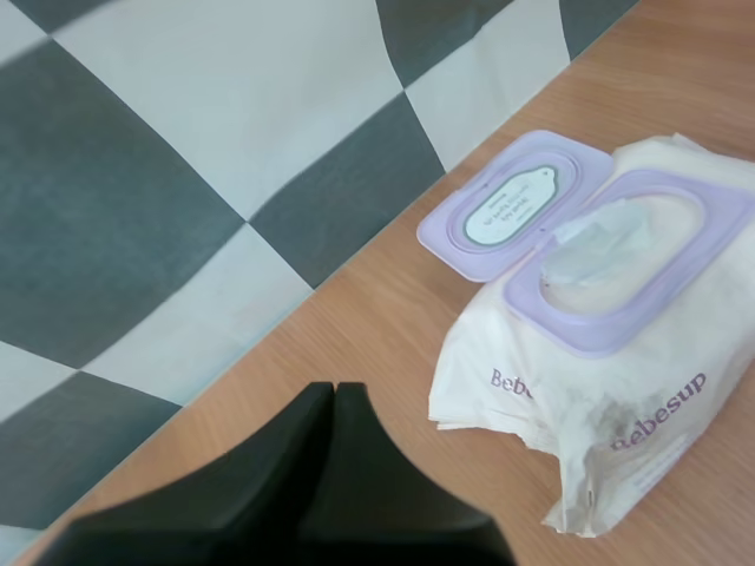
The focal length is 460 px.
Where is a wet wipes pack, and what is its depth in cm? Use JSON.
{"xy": [602, 344], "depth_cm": 20.4}
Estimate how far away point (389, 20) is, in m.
0.297
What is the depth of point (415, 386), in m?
0.314
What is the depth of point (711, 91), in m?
0.337
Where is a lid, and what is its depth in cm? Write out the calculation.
Pixel: (536, 183)
Endpoints: (445, 262), (583, 144)
Apparent size = √((583 − 445)² + (262 − 144)²) = 182 px
Actual size ≈ 11.3 cm
Distance from the camera = focal length × actual size ÷ apparent size = 460 × 11.3 ÷ 182 = 28.6 cm
